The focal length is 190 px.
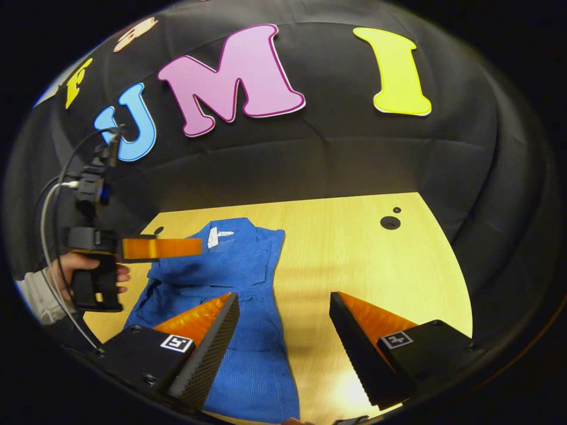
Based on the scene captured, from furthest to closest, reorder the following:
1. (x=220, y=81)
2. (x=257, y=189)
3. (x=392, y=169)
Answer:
(x=257, y=189), (x=392, y=169), (x=220, y=81)

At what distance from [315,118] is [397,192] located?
37.1 centimetres

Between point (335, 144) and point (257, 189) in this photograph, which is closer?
point (335, 144)

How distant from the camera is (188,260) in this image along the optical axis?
47.7cm

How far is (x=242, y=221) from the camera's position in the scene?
0.569 meters

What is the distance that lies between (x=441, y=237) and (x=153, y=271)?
77.6 centimetres

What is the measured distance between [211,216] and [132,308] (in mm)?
471

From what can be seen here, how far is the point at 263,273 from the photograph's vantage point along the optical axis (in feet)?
1.240

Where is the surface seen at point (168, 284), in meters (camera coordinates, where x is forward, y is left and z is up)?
(0.392, 0.297, -0.211)

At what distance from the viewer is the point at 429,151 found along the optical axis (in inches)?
15.31

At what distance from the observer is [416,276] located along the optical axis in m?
0.293

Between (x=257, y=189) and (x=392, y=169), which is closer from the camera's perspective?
(x=392, y=169)

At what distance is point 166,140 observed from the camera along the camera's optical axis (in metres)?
0.479

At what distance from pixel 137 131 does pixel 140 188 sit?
12.58 inches

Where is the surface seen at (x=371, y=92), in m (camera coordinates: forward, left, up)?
(0.307, -0.197, 0.306)

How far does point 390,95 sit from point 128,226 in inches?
50.88

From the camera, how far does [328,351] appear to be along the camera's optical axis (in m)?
0.220

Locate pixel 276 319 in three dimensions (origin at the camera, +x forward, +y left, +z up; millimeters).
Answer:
(285, 11, -214)

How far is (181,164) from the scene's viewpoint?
0.553 meters

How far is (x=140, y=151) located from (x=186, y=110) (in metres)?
0.283

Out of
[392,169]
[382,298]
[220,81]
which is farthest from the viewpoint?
[392,169]

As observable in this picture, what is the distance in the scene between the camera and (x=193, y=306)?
1.078ft

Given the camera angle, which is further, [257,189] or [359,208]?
[257,189]
